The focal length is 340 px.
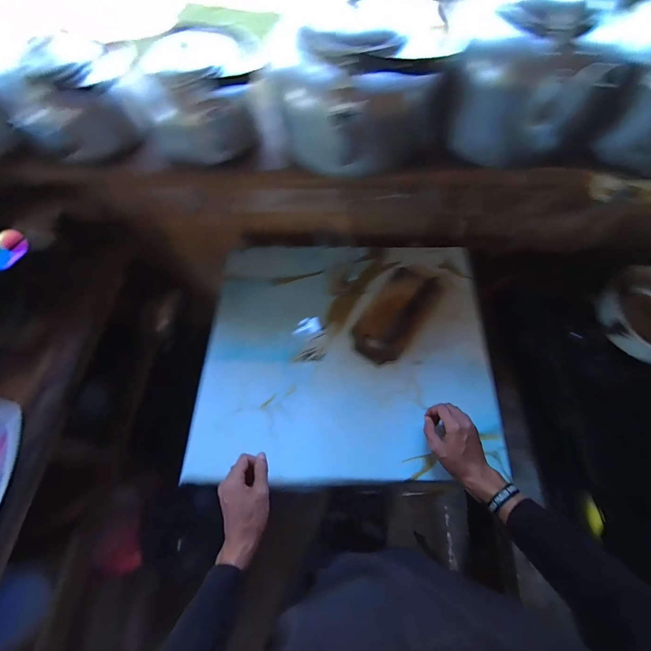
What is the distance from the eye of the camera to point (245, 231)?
916 millimetres

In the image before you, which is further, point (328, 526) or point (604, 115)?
point (328, 526)

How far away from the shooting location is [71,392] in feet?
2.371

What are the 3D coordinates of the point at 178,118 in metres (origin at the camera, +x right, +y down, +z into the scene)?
(-0.227, -0.325, 0.540)

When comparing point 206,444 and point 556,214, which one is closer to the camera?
point 206,444

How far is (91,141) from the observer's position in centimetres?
56.3

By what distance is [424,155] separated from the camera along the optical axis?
0.565 m

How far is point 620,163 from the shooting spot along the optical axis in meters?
0.565

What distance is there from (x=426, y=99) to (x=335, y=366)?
1.567 ft

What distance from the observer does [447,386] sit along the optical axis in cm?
64.8

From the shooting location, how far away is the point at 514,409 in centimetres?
69.7

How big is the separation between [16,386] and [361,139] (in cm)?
74.9

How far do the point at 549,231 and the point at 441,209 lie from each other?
1.219ft

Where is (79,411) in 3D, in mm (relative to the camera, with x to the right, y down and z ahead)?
(-528, 186, 769)

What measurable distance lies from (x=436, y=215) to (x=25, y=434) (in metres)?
0.895

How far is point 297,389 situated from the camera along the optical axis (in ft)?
2.195

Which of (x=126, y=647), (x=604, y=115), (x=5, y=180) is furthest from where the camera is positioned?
(x=126, y=647)

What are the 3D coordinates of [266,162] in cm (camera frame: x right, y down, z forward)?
(-10.0, -28.6, 59.6)

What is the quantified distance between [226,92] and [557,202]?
2.600 ft

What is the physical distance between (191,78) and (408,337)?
0.571 m

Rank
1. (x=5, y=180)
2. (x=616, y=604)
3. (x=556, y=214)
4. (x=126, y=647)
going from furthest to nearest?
(x=126, y=647), (x=556, y=214), (x=5, y=180), (x=616, y=604)

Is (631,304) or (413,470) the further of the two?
(631,304)

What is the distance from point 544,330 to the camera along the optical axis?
0.704 meters
